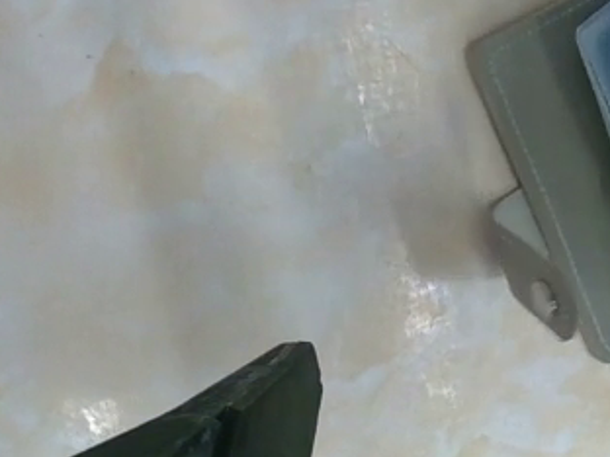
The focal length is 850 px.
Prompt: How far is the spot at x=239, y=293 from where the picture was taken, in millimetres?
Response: Roughly 211 millimetres.

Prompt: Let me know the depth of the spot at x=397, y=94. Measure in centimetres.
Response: The spot at x=397, y=94 sits about 21.6 centimetres away.

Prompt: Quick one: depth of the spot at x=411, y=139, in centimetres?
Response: The depth is 21.9 centimetres.

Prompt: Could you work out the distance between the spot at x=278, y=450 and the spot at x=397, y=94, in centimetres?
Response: 11.4 centimetres or so.

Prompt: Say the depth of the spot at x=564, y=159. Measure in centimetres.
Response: Looks like 22.2 centimetres.

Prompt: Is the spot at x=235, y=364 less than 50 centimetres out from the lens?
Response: Yes

